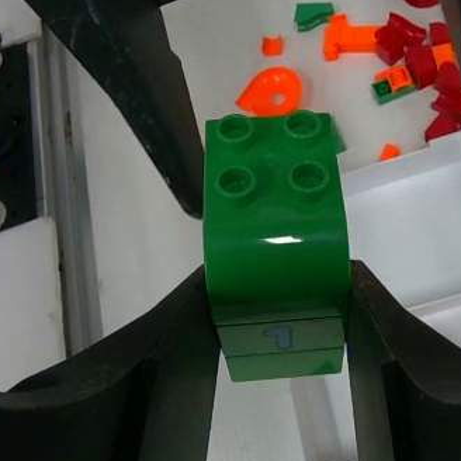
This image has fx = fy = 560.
Should someone behind the camera, looking the same way, grab the green lego at 309,16 with their right or left hand to avoid reaching across their body?
[1] right
[2] left

1

If a background remover erased everything farther away than the nearer of the green lego at 309,16 and the green two-by-two brick at 278,276, would the green lego at 309,16 survive?
[1] no
[2] yes

1

